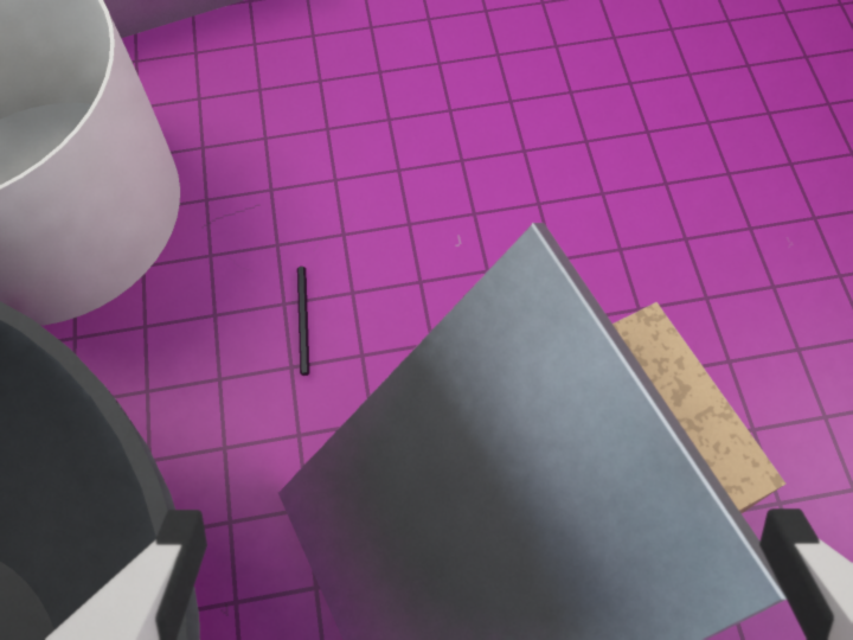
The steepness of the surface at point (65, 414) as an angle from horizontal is 60°.
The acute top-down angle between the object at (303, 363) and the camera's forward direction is 3°.
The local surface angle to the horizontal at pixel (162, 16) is 90°.
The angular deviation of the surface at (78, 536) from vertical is 49°.
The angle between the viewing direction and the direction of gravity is 25°.
